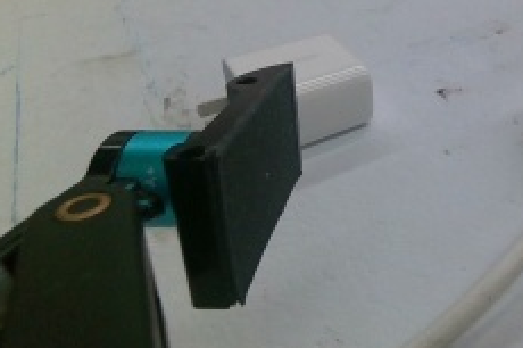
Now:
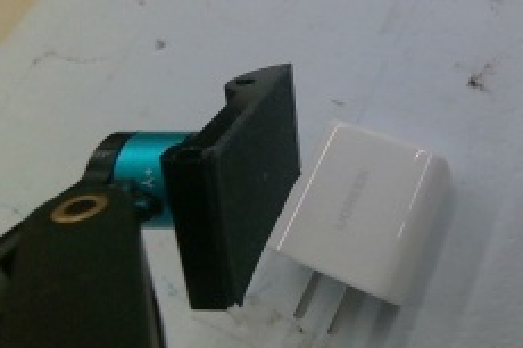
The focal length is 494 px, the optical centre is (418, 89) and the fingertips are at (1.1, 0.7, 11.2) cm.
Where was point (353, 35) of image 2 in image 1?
[389, 39]
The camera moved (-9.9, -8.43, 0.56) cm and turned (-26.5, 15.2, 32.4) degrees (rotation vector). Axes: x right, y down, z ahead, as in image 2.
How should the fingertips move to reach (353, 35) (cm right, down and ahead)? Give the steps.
Match in image 1: (389, 39)
Lens distortion: small
Without the rotation = (389, 39) rotated by (26.5, -15.2, -32.4) degrees = (139, -148)
Parallax in x = 139 - 353 = -214 px
Pixels from centre = 139 - 418 = -279 px
Depth = (focal length · move right - pixels from centre · move ahead) / parallax = (494 · (-9.9) - (-279) · 0.56) / (-214) = (-4890.6 - (-156.24)) / (-214) = -4734.36 / (-214) = 22.1 cm
Right of the camera = (x - centre x) · depth / focal length = (353 - 418) · 22.1 / 494 = -2.9 cm
Down from the camera = (y - centre y) · depth / focal length = (35 - 89) · 22.1 / 494 = -2.4 cm
Offset = (right, down, depth) - fingertips = (-2.9, -2.4, 22.1) - (1.1, 0.7, 11.2) = (-4.0, -3.1, 10.9) cm
Between the fingers? no
